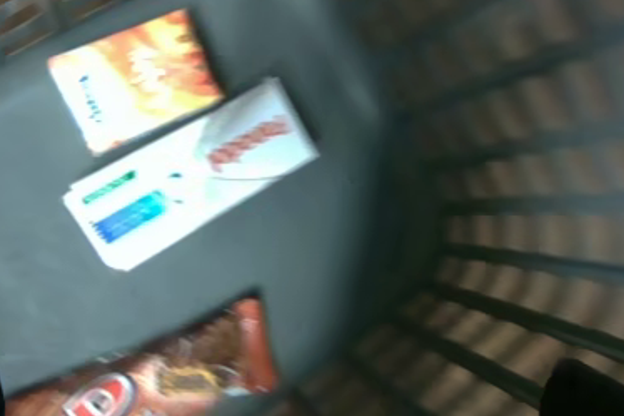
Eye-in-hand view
Input: In the wrist camera image, what side-to-side and up-down translation aligns the tool tip with the wrapper at column 135, row 395?
Output: Move 71 millimeters to the left and 141 millimeters down to align with the wrapper at column 135, row 395.
Input: What's the approach-axis offset to the wrapper at column 135, row 395 from the fingertips?
Output: Something like 133 millimeters.
